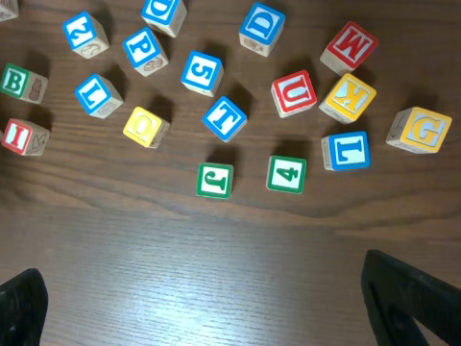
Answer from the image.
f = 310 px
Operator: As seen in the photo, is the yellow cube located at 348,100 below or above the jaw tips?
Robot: Above.
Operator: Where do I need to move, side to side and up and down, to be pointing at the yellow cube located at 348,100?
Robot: Right 12.9cm, then up 1.7cm.
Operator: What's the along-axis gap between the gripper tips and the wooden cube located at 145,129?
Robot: 21.2cm.
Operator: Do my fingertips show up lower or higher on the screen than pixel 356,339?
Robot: Higher.
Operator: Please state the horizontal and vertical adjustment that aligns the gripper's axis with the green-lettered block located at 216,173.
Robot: Right 2.0cm, then down 4.8cm.
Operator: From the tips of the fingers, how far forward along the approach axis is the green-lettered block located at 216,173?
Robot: 18.5cm.
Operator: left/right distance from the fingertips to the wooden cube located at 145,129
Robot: Left 4.6cm.
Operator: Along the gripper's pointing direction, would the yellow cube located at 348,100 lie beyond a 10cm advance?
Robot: Yes.
